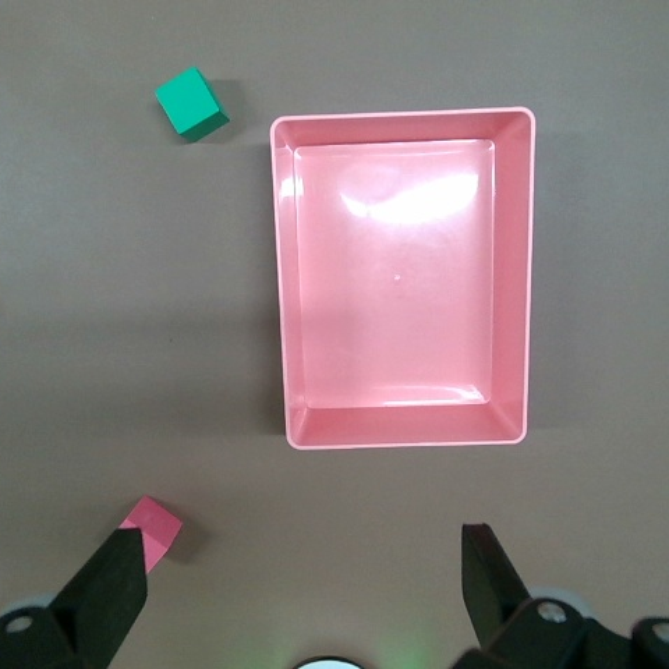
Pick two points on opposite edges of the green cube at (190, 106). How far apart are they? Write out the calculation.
Physical span ≈ 5.1 cm
Edge pixels: (169, 119), (213, 93)
Span in pixels = √((213 − 169)² + (119 − 93)²) = 51 px
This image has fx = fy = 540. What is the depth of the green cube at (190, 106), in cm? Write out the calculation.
Depth = focal length × physical span ÷ span in pixels = 540 × 5.1 ÷ 51 = 54.0 cm
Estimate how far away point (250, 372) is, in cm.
63.0
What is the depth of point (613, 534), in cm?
65.8
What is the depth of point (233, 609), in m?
0.696
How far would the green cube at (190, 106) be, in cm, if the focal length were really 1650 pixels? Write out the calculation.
Depth = focal length × physical span ÷ span in pixels = 1650 × 5.1 ÷ 51 = 165.0 cm
